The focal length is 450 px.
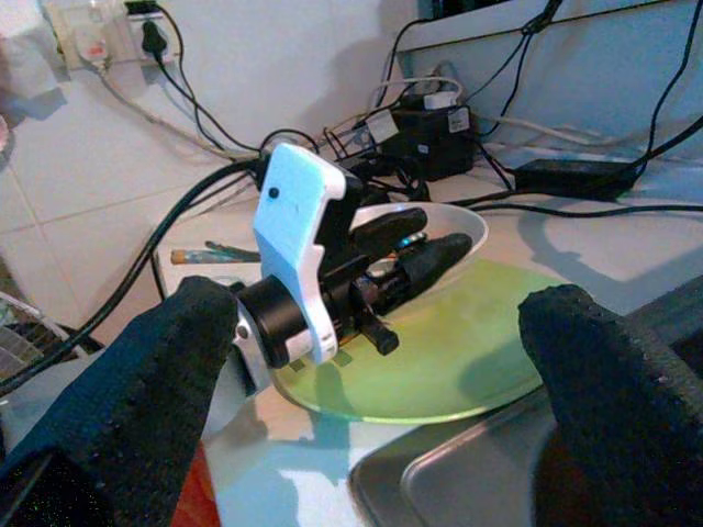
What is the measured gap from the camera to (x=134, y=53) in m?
0.640

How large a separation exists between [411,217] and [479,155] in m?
0.475

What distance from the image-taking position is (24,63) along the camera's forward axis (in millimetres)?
584

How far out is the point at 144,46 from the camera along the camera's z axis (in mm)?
632

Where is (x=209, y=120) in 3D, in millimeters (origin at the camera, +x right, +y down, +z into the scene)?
(-234, -229, 725)

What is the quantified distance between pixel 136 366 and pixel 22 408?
15.0 cm

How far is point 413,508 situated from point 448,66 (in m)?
0.715

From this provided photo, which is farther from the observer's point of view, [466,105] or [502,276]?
[466,105]

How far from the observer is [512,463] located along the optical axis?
22.4 cm

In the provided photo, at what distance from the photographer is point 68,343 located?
224 mm

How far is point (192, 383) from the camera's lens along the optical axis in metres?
0.081

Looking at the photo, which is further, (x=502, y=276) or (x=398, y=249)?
(x=502, y=276)

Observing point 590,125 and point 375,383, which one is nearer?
point 375,383

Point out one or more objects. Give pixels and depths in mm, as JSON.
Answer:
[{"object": "white bowl", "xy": [444, 222], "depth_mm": 377}]

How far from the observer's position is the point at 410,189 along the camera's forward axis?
0.605 m

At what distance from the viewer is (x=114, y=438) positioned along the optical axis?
0.199 feet

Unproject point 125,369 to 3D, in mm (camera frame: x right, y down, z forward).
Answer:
(-34, 17, 67)

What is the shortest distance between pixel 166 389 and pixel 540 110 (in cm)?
63.9
